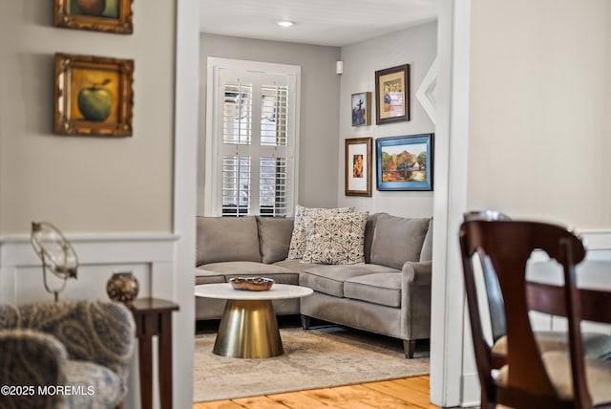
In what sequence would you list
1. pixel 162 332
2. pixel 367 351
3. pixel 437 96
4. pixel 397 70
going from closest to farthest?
pixel 162 332 → pixel 437 96 → pixel 367 351 → pixel 397 70

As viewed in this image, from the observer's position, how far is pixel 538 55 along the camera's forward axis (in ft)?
14.5

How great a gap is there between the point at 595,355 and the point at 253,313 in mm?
2668

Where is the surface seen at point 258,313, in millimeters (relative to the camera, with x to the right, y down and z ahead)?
(-309, 714, 5277)

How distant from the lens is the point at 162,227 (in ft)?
11.1

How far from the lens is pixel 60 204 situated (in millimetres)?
3195

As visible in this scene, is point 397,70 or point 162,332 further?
point 397,70

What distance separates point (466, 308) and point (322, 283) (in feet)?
7.15

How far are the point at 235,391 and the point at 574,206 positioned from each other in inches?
84.6

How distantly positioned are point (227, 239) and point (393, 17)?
2.30 meters

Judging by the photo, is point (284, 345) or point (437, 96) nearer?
point (437, 96)

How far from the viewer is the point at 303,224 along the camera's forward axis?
23.0 ft

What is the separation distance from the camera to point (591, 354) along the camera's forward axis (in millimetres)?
3020

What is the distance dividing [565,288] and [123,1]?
2.07 m

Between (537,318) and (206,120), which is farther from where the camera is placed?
(206,120)

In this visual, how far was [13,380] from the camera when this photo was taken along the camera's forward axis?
236cm

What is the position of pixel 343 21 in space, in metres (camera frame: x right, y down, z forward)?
(0.32, -1.53, 6.77)

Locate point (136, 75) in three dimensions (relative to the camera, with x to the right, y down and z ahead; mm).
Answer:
(-696, -532, 3320)

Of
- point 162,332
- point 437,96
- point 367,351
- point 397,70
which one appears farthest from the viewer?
point 397,70

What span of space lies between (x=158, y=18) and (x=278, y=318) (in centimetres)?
391

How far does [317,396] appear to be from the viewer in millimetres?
4332

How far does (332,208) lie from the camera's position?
24.4 ft

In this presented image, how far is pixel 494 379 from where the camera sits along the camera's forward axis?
2.63 meters
